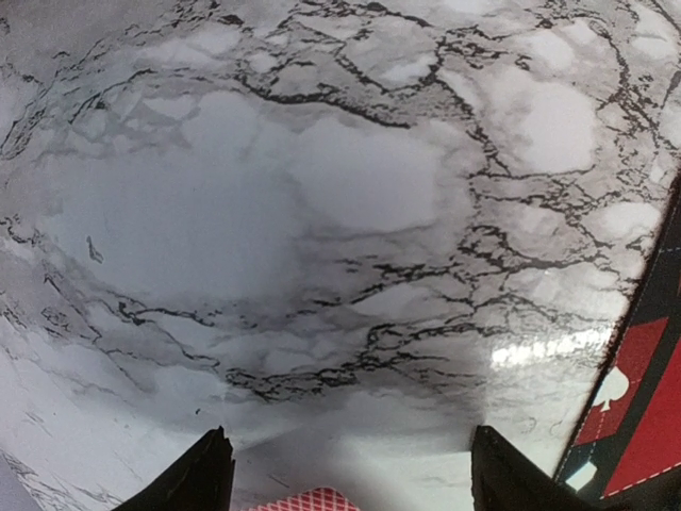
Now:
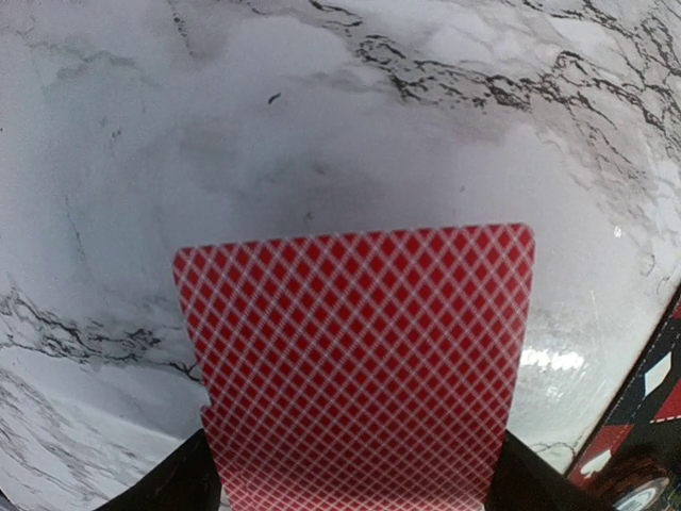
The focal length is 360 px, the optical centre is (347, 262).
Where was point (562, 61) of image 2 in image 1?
[373, 336]
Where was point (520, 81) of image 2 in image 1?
[342, 366]
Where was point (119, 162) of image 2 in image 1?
[136, 440]
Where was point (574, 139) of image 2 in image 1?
[406, 385]
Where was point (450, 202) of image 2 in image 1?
[326, 445]
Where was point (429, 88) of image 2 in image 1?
[279, 392]
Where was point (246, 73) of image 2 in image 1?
[176, 399]
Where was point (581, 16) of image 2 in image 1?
[382, 286]
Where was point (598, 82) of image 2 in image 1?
[416, 335]
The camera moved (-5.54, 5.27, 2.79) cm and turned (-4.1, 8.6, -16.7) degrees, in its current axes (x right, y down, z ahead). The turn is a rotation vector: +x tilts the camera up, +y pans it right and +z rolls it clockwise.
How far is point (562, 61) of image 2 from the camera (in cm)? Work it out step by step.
Match in image 1: (373, 336)
Lens distortion: too large to triangulate
Depth ≈ 5.8 cm
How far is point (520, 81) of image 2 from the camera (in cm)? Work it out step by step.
Match in image 1: (342, 366)
Lens distortion: too large to triangulate
Depth ≈ 6.0 cm
